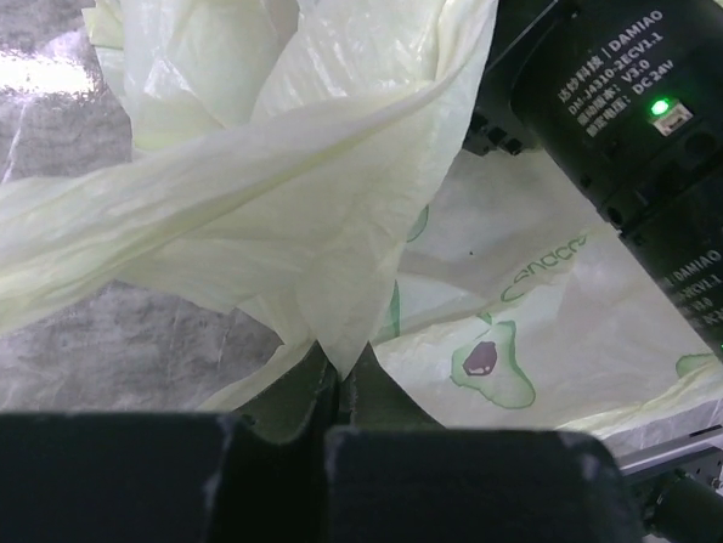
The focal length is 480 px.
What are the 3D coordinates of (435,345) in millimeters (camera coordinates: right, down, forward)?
(42, 42, 268)

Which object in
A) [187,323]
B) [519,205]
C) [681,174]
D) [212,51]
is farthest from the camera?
[519,205]

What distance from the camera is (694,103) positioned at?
0.11 meters

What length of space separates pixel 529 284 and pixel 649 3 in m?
0.18

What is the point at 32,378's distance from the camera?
19.9cm

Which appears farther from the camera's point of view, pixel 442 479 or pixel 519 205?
pixel 519 205

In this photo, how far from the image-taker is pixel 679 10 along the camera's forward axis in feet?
0.39

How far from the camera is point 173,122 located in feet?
0.64

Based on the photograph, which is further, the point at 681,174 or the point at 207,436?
the point at 681,174

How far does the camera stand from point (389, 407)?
8.3 centimetres

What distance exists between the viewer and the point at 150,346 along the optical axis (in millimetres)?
218

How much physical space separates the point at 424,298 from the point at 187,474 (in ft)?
0.78

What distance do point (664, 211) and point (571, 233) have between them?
168mm

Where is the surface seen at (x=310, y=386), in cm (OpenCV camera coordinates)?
(-1.0, 2.3, 9.4)

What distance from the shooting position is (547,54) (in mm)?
134

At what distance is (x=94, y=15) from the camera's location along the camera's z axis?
0.599 feet

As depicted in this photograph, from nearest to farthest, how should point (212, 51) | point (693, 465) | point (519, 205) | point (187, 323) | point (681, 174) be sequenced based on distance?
point (681, 174)
point (212, 51)
point (187, 323)
point (519, 205)
point (693, 465)

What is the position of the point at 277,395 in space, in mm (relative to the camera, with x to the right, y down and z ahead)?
(-16, 23, 89)

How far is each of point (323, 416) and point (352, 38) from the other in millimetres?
101

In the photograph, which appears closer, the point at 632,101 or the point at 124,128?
the point at 632,101

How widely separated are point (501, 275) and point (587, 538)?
10.25 inches

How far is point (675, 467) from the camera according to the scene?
45.3 cm
